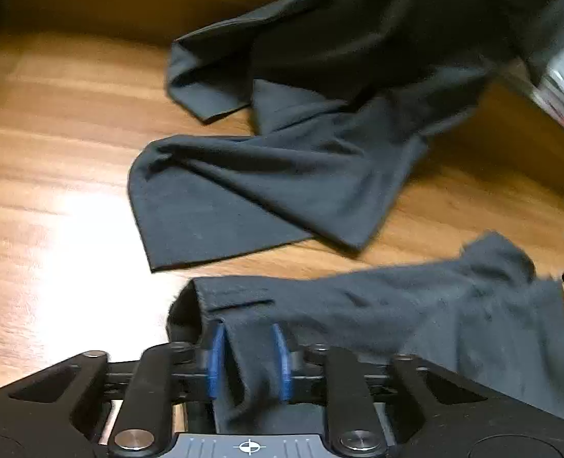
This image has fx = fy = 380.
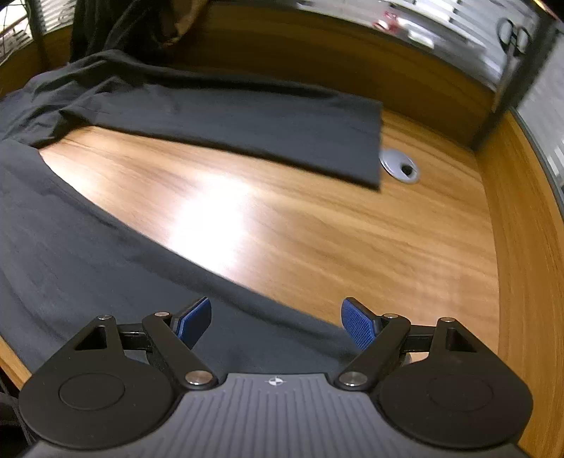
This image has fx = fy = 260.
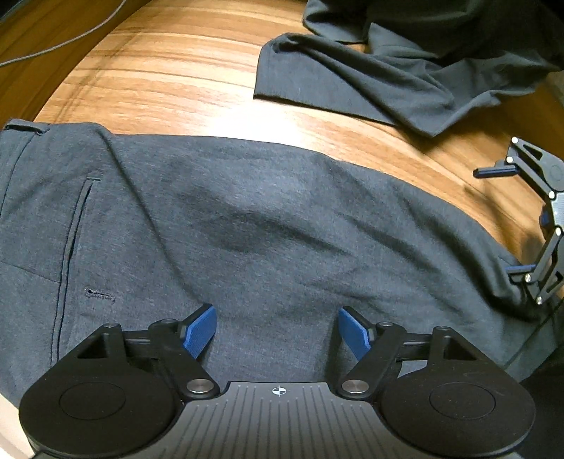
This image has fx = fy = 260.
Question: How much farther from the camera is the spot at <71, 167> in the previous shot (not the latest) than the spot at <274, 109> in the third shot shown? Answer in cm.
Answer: 6.8

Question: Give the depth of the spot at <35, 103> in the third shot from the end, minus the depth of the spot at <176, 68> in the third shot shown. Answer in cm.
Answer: 8.2

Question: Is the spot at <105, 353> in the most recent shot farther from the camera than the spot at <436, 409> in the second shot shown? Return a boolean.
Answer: True

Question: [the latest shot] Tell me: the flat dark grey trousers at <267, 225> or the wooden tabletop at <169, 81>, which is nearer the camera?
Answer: flat dark grey trousers

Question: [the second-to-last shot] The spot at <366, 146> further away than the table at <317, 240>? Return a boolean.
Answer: True

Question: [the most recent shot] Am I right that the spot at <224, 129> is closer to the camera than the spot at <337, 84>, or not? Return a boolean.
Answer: True

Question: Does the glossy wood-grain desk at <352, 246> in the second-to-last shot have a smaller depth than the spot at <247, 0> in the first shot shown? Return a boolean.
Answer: True

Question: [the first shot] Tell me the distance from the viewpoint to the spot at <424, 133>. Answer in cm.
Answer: 39.8

